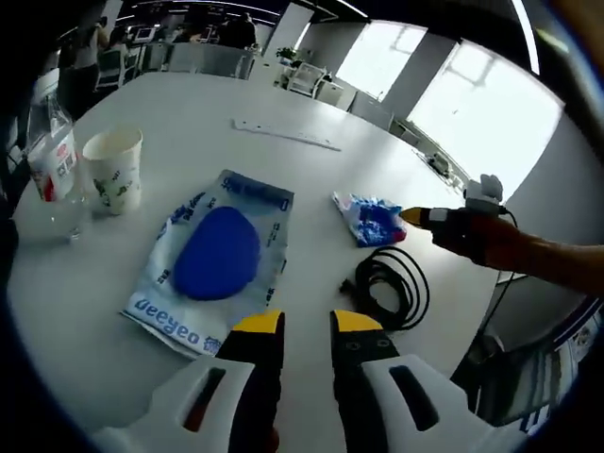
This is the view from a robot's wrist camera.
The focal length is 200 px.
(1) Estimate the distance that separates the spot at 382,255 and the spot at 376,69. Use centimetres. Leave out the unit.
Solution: 396.3
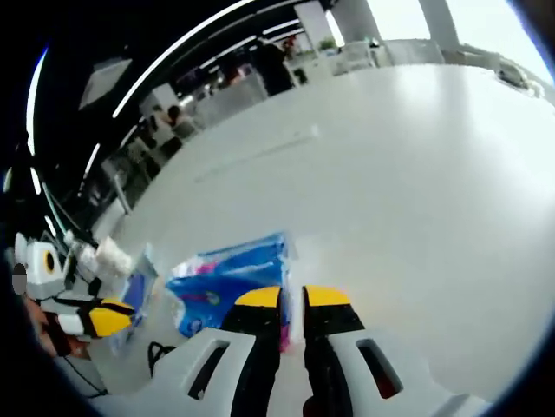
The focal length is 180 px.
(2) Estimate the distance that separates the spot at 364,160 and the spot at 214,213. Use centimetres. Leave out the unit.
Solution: 22.8
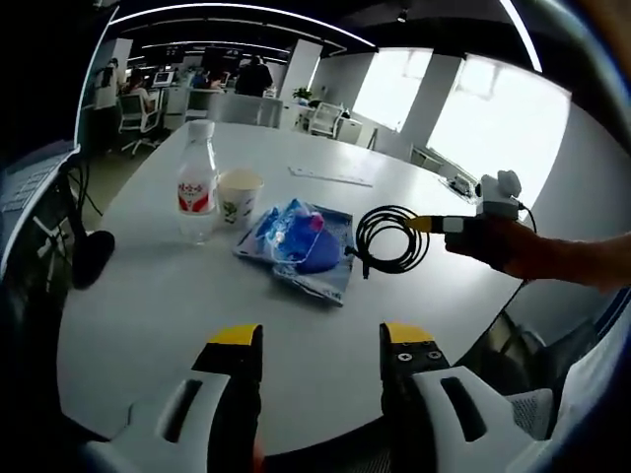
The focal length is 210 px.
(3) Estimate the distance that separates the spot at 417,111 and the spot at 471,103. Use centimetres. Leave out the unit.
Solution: 97.8
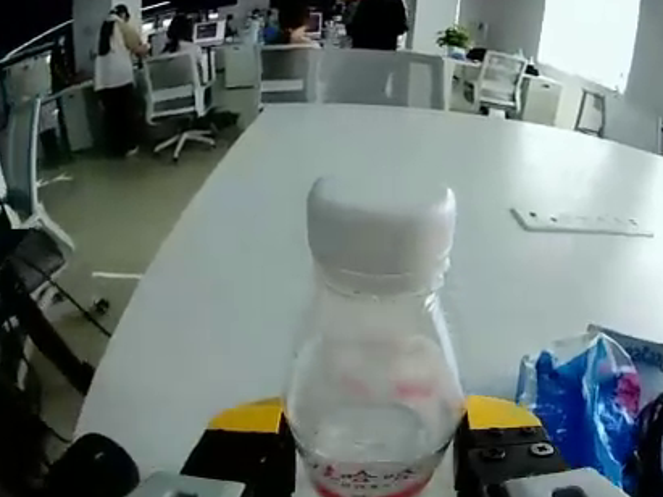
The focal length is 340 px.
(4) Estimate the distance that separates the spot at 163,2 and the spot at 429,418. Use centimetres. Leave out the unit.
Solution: 408.0
